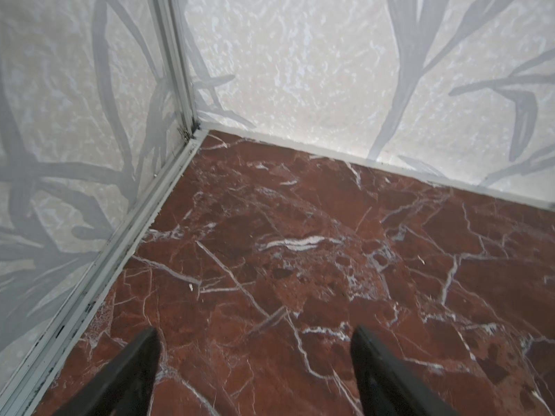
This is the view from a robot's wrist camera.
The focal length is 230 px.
1. What depth does the camera see point (x=98, y=318) at?
approx. 10.3 inches
2. how far apart point (x=223, y=203) and point (x=98, y=318)
approx. 8.4 inches
3. From where this photo was taken, how far away is point (x=223, y=203)?
approx. 14.7 inches
4. What's the depth of point (x=76, y=260) in this frame?
approx. 12.3 inches
5. Please compute the straight-line distance between point (x=40, y=139) and point (x=66, y=54).
approx. 3.7 inches
6. Estimate how far from the lens point (x=40, y=139) is.
approx. 9.2 inches
